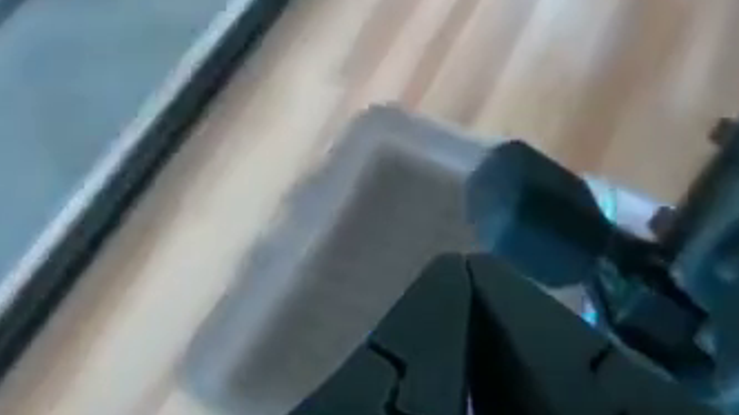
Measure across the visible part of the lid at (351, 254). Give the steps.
Physical size ≈ 24.0 cm
Edge pixels: (214, 412), (460, 129)
Apparent size = √((460 − 214)² + (412 − 129)²) = 375 px
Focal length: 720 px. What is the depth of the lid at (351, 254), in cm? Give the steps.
Distance from the camera = focal length × physical size ÷ apparent size = 720 × 24.0 ÷ 375 = 46.1 cm
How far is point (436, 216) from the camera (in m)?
0.47
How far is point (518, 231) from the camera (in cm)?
23.3
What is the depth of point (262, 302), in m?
0.44
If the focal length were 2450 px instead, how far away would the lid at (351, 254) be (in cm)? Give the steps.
Distance from the camera = focal length × physical size ÷ apparent size = 2450 × 24.0 ÷ 375 = 156.8 cm
